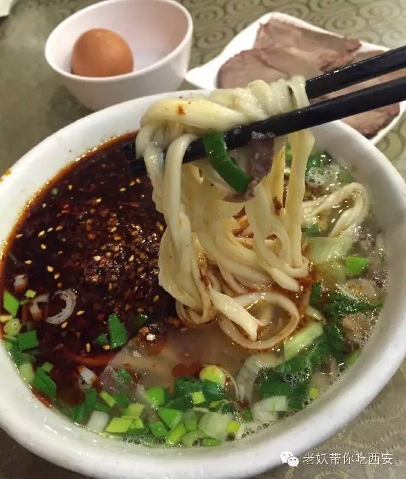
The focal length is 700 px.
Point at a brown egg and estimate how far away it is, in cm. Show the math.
Position in the image: (101, 54)
Opposite edges: (72, 52), (132, 56)
Span in pixels = √((132 - 72)² + (56 - 52)²) = 60 px
Physical span ≈ 4.7 cm
Depth = focal length · physical span / span in pixels = 700 · 4.7 / 60 = 54.8 cm
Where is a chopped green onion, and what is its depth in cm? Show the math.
Position in the image: (224, 162)
Opposite edges: (205, 135), (244, 191)
Span in pixels = √((244 - 205)² + (191 - 135)²) = 68 px
Physical span ≈ 3.4 cm
Depth = focal length · physical span / span in pixels = 700 · 3.4 / 68 = 35.0 cm
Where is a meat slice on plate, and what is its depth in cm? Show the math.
Position in the image: (307, 44)
Opposite edges: (257, 31), (352, 56)
Span in pixels = √((352 - 257)² + (56 - 31)²) = 98 px
Physical span ≈ 8.5 cm
Depth = focal length · physical span / span in pixels = 700 · 8.5 / 98 = 60.7 cm
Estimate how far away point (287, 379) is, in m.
0.391
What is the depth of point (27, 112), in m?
0.622
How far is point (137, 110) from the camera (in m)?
0.499
